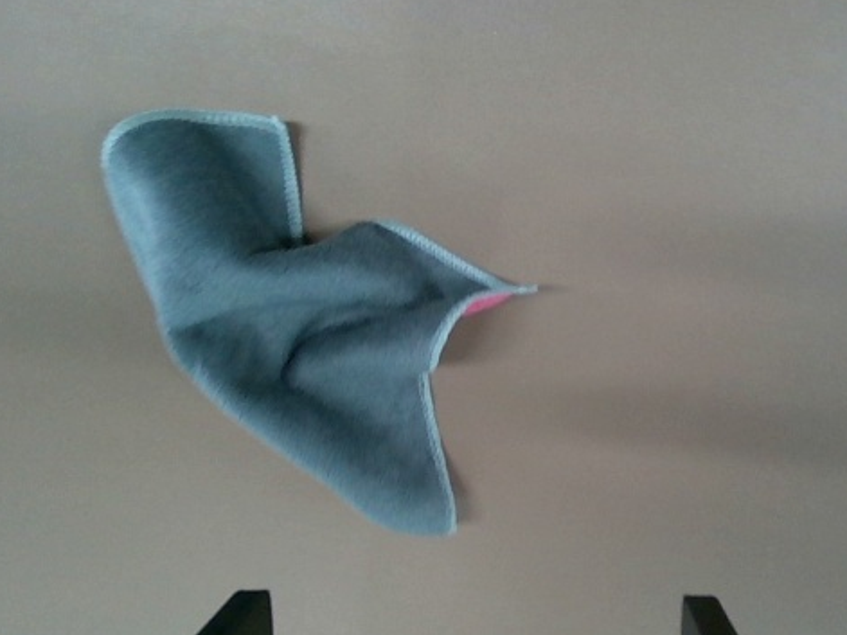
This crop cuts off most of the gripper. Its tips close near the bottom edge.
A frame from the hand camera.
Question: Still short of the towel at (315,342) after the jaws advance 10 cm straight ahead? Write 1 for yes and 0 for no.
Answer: 1

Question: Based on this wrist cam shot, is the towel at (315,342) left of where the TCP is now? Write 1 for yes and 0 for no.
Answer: 1

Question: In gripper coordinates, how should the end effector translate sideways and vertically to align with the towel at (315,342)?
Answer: 9.8 cm to the left; 4.3 cm up

